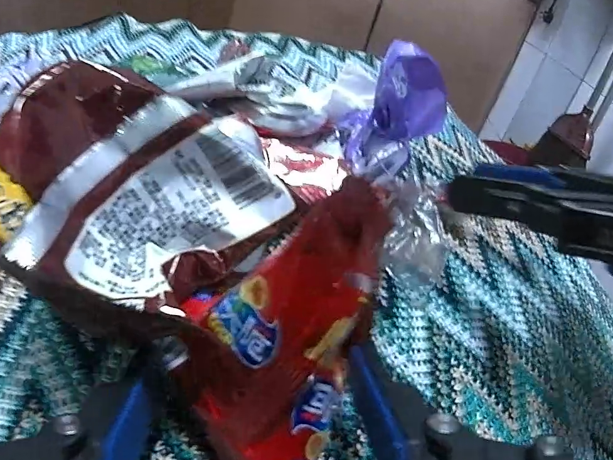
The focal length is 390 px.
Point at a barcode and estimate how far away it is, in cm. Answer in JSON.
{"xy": [246, 186], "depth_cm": 13.1}
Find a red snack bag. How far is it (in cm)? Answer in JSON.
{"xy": [263, 406], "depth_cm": 9.0}
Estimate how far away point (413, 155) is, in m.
0.288
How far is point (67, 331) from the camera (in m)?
0.130
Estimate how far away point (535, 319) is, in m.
0.190
